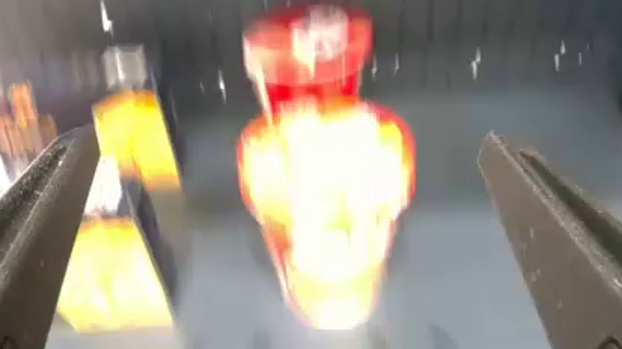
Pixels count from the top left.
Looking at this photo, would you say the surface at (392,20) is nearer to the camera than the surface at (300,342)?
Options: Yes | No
No
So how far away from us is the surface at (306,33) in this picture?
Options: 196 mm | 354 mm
354 mm
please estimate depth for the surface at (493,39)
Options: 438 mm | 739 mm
438 mm
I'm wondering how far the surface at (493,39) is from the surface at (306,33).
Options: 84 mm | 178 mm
178 mm
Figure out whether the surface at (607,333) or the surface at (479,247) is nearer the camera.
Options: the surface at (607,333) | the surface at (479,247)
the surface at (607,333)
